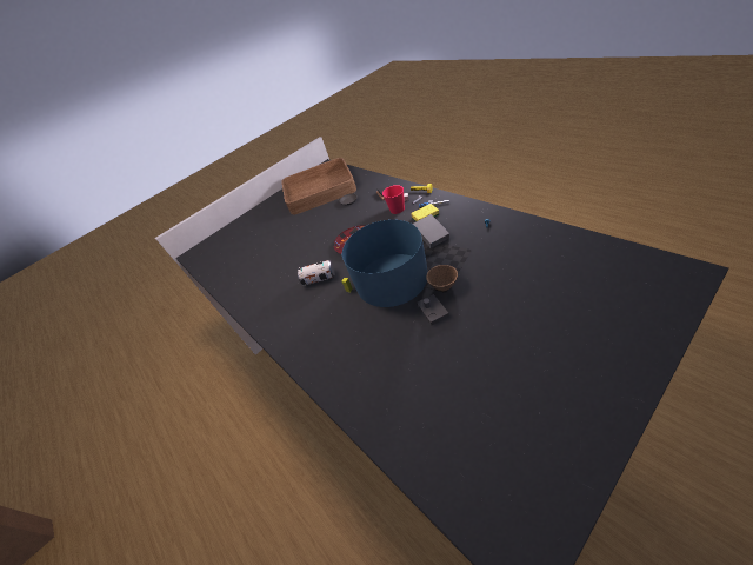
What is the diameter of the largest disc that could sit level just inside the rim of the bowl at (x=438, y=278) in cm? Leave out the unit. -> 9.0
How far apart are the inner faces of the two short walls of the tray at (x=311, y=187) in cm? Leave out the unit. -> 32.7
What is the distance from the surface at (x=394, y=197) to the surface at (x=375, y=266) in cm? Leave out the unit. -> 32.2
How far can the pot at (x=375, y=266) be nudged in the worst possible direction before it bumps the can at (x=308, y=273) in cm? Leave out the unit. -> 8.6
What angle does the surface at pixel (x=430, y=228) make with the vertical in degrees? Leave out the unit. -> 77
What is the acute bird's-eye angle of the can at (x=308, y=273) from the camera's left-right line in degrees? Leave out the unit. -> 7
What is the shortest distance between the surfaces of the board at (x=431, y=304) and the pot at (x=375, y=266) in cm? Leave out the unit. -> 3.3
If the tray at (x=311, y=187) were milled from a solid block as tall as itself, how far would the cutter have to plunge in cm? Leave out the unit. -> 6.0
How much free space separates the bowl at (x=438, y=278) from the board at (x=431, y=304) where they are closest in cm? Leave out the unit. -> 1.8
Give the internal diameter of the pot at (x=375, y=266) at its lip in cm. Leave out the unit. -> 25.3
